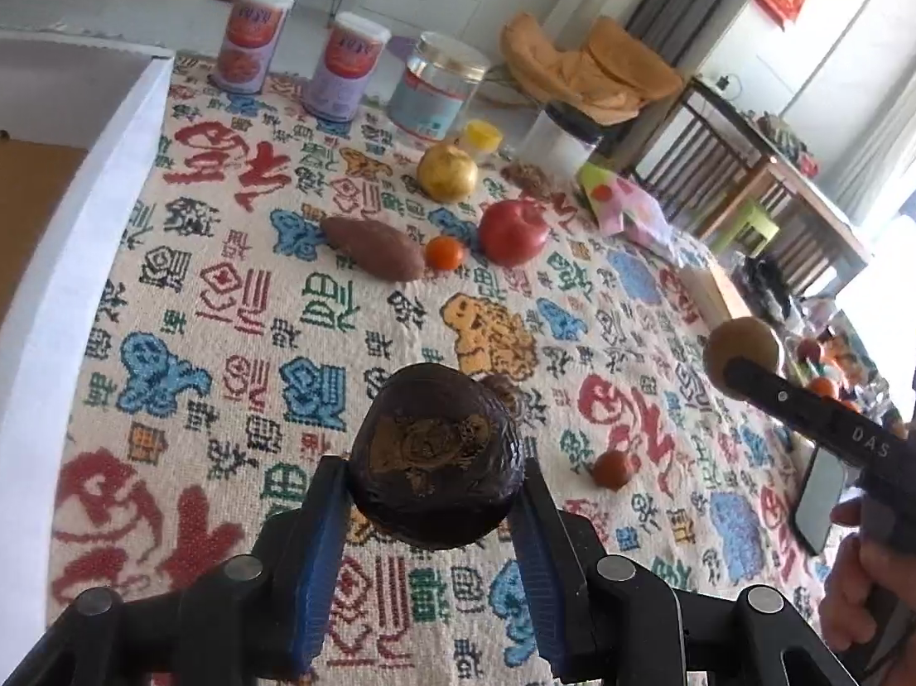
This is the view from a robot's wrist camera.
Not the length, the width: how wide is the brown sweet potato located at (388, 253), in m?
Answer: Just about 0.041 metres.
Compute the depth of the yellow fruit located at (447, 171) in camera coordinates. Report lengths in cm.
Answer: Estimated at 49.8 centimetres.
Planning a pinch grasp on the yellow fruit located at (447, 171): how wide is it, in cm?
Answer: I'd say 6.3 centimetres.
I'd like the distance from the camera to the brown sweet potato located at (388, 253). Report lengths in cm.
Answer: The depth is 39.7 centimetres.
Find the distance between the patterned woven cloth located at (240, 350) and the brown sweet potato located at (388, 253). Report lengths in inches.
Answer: Roughly 5.6 inches.
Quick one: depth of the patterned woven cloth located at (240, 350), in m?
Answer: Its depth is about 0.317 metres.
